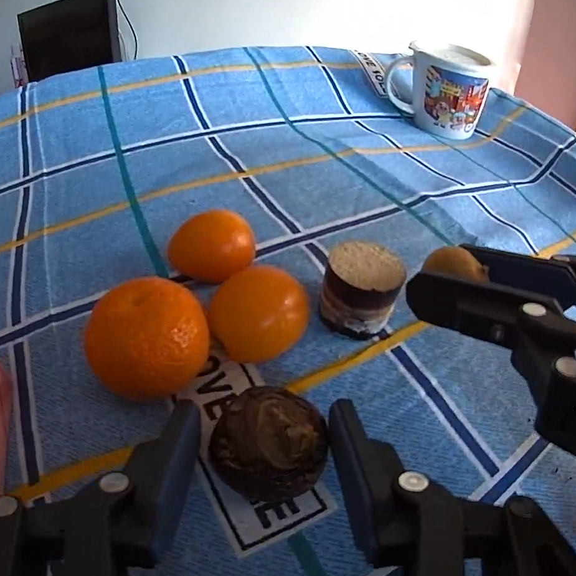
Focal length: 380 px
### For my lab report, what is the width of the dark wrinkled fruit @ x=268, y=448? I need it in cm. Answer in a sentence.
I'd estimate 3.5 cm.

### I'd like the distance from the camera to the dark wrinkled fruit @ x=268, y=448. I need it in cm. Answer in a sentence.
I'd estimate 10.6 cm.

